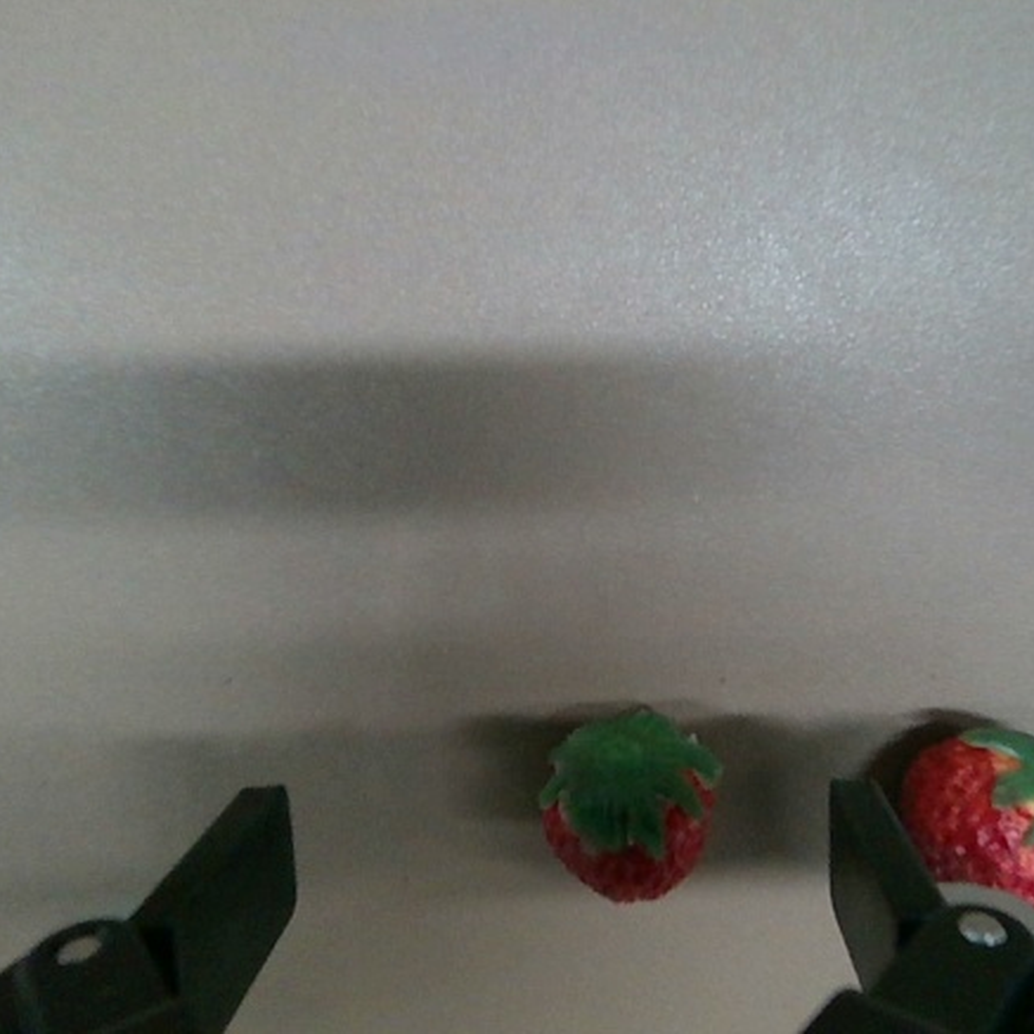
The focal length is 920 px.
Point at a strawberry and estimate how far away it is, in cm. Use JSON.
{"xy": [625, 798], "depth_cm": 15.4}
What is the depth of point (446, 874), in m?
0.182
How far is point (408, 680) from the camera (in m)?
0.176
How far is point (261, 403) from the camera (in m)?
0.168
